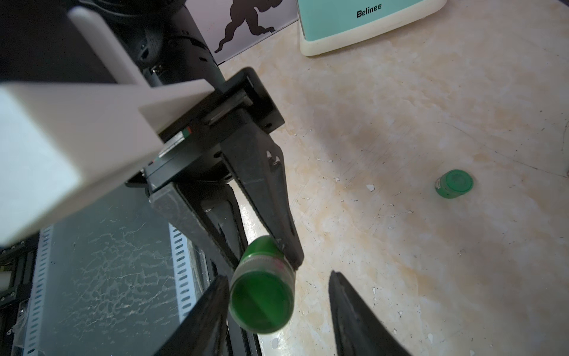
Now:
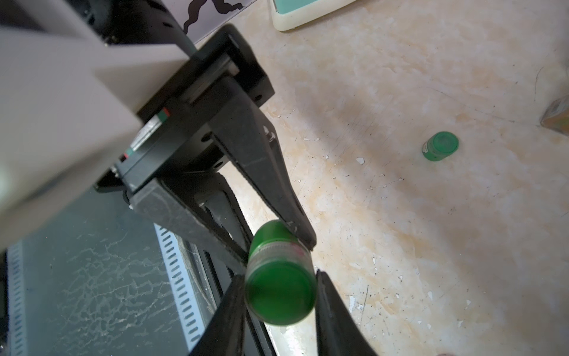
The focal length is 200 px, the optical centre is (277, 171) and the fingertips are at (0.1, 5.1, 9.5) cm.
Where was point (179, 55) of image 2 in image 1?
[206, 87]
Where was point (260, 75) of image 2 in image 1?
[271, 108]
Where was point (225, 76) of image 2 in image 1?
[239, 108]
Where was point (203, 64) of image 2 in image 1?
[224, 96]
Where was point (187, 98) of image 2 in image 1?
[208, 121]
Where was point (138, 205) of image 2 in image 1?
[155, 202]
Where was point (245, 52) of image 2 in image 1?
[259, 90]
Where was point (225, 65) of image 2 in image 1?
[241, 98]
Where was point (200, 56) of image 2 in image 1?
[222, 90]
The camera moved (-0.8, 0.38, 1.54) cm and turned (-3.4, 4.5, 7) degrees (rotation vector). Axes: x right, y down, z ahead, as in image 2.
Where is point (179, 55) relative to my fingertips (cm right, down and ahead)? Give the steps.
Match in image 1: (206, 87)
Lens distortion: small
Without the rotation = (206, 87) rotated by (3.4, -4.5, -7) degrees = (174, 80)
Parallax in y = 80 - 55 = 25 px
Pixels from centre = 80 - 171 = -91 px
Depth = (focal length * move down - pixels from centre * move ahead) / parallax = (200 * 0.38 - (-91) * 1.54) / 25 = (76 - (-140.14)) / 25 = 216.14 / 25 = 8.6 cm
Right of the camera ≈ -4.2 cm
Down from the camera ≈ -4.7 cm
From the fingertips = (right, down, depth) - fingertips = (-4.2, -4.7, 8.6) - (0.1, 5.1, 9.5) = (-4.3, -9.8, -0.9) cm
Is that point where the fingertips would close? no
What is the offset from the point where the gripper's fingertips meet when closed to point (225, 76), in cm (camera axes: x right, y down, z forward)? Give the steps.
Match in image 1: (239, 108)
Lens distortion: small
Without the rotation = (239, 108) rotated by (3.4, -4.5, -7) degrees = (213, 100)
Parallax in y = 100 - 76 = 24 px
Pixels from centre = 100 - 171 = -71 px
Depth = (focal length * move down - pixels from centre * move ahead) / parallax = (200 * 0.38 - (-71) * 1.54) / 24 = (76 - (-109.34)) / 24 = 185.34 / 24 = 7.7 cm
Right of the camera ≈ -2.0 cm
Down from the camera ≈ -3.4 cm
From the fingertips = (right, down, depth) - fingertips = (-2.0, -3.4, 7.7) - (0.1, 5.1, 9.5) = (-2.1, -8.5, -1.8) cm
Is that point where the fingertips would close? no
